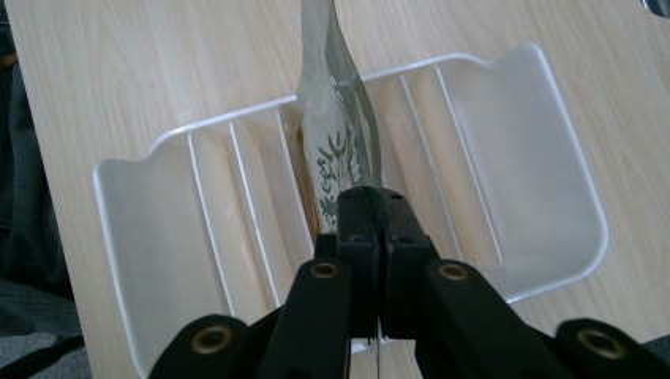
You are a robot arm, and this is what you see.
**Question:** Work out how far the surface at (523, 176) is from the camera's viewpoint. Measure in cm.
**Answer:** 21.5

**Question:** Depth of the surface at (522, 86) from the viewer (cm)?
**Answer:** 19.1

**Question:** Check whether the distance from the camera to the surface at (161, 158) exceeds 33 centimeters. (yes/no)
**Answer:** no

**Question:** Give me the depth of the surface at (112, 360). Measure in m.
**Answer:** 0.250

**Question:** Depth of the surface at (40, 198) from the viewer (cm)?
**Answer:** 34.8

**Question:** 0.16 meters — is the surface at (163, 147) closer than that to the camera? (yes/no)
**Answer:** no

